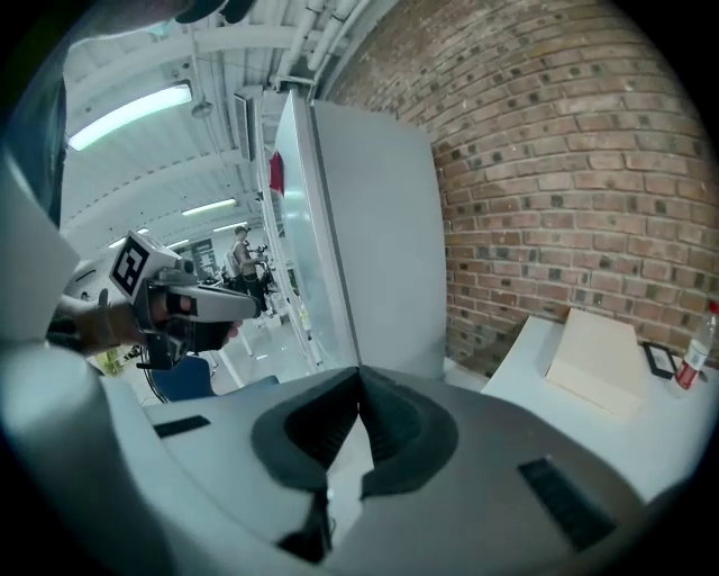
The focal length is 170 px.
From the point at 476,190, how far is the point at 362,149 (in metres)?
0.481

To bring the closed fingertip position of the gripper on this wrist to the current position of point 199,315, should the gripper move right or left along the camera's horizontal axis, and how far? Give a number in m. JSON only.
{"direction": "left", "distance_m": 0.175}

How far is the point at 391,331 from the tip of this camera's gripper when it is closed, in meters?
0.520

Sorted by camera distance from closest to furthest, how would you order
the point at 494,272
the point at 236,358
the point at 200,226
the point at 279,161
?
1. the point at 279,161
2. the point at 494,272
3. the point at 236,358
4. the point at 200,226

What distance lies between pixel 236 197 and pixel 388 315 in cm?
442.8

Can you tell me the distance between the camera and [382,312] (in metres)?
0.560

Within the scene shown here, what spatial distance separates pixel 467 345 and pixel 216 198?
4.858 m

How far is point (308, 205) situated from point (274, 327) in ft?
9.417

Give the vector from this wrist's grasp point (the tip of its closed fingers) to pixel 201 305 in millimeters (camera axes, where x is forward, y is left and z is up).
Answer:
(51, 171, 31)

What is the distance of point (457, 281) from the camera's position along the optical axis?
0.756 m

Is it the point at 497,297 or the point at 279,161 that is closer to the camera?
the point at 279,161

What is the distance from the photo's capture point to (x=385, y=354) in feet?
1.970

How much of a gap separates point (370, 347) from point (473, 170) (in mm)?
792

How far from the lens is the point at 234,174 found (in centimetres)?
264.9

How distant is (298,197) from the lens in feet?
1.430

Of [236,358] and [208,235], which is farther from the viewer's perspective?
[208,235]

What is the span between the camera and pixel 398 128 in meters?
0.487

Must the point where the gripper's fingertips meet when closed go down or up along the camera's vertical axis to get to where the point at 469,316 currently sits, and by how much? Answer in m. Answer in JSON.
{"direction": "down", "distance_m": 0.098}

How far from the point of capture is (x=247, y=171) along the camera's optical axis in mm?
2682

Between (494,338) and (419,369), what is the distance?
0.384 meters

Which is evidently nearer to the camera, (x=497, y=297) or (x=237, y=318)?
(x=237, y=318)

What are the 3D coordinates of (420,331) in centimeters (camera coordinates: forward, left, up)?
(69.1, -27.8, -19.4)

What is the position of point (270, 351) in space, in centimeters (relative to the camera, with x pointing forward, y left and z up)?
(208.9, 115.4, -88.6)

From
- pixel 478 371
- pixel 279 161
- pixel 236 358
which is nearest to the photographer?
pixel 279 161

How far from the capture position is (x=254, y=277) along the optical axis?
120.70 inches

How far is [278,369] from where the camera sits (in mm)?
1698

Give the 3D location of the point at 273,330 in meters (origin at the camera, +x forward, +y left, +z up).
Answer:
(2.684, 1.388, -0.748)
